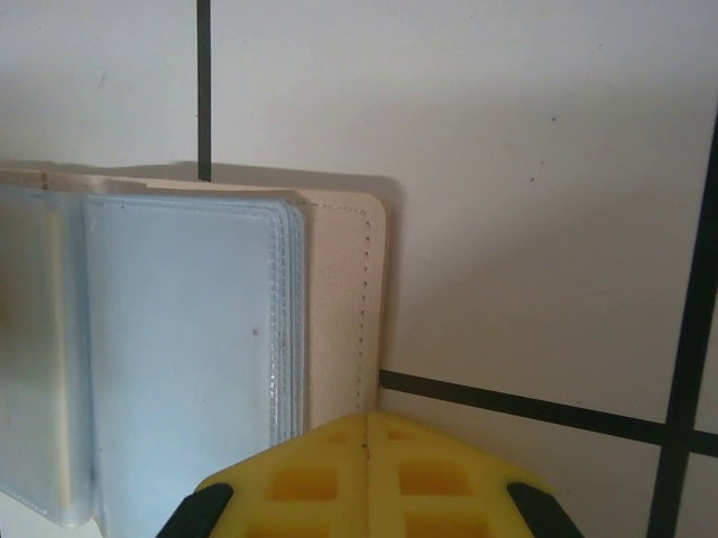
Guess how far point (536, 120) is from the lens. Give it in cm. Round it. The estimated depth of point (536, 120) from the camera is 7 centimeters.
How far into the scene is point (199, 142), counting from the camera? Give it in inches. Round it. From the viewpoint of this photo, point (199, 142) is 4 inches away.
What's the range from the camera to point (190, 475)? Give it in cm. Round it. Point (190, 475) sits 11 centimeters from the camera.
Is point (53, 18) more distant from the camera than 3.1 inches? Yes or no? Yes
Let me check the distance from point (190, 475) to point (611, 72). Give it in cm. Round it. The direct distance between point (190, 475) and point (611, 72) works out to 12 centimeters.
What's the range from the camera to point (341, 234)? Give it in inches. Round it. From the viewpoint of this photo, point (341, 234) is 3 inches away.
